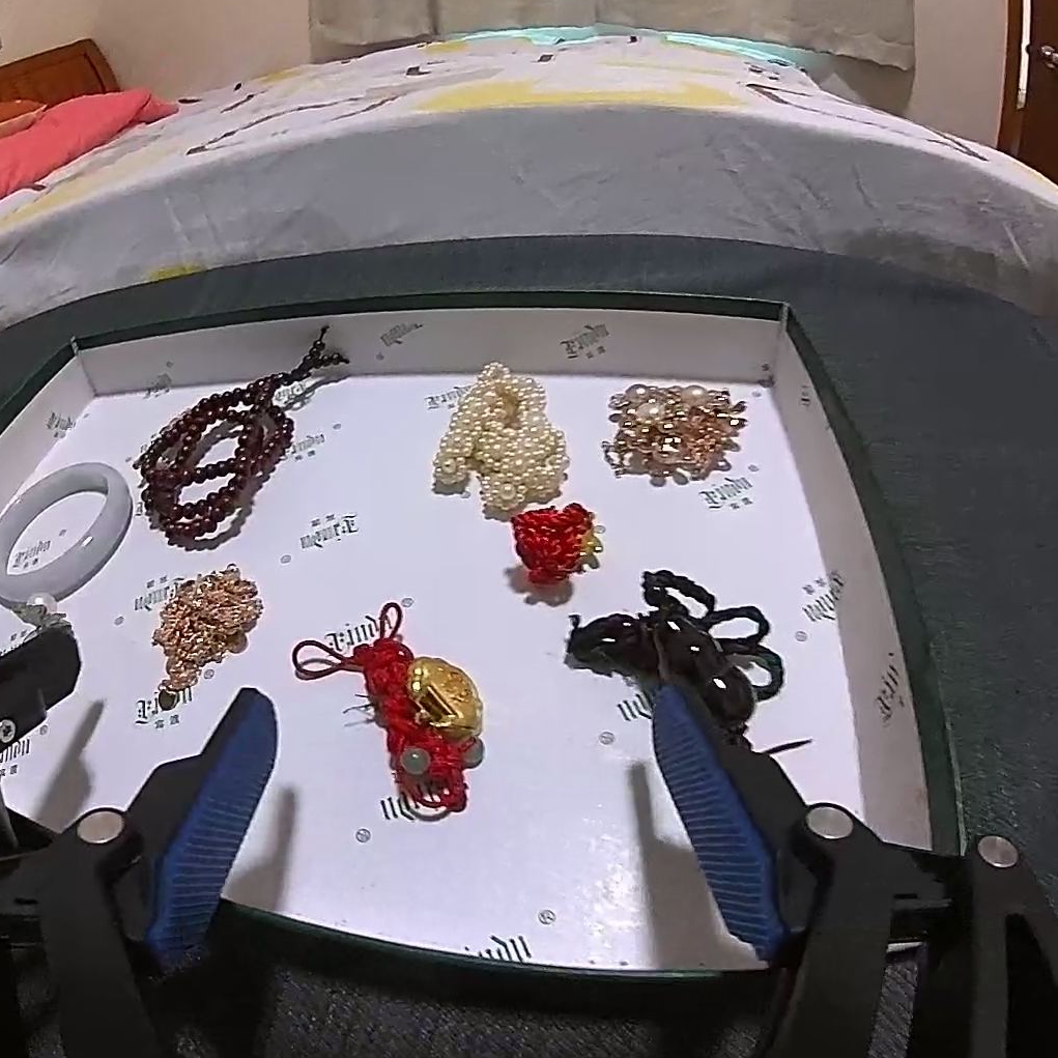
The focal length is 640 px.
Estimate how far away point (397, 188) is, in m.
0.395
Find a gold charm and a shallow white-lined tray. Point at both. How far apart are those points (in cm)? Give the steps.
Gold charm: pixel (442, 693), depth ≈ 14.0 cm
Shallow white-lined tray: pixel (569, 862), depth ≈ 11.9 cm
Difference across the image ≈ 4.3 cm
Depth difference = 14.0 − 11.9 = 2.1 cm
Straight-line distance = √(difference across the image² + depth difference²) = √(4.3² + 2.1²) = 4.8 cm
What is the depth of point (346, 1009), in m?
0.101
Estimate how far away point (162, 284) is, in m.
0.430
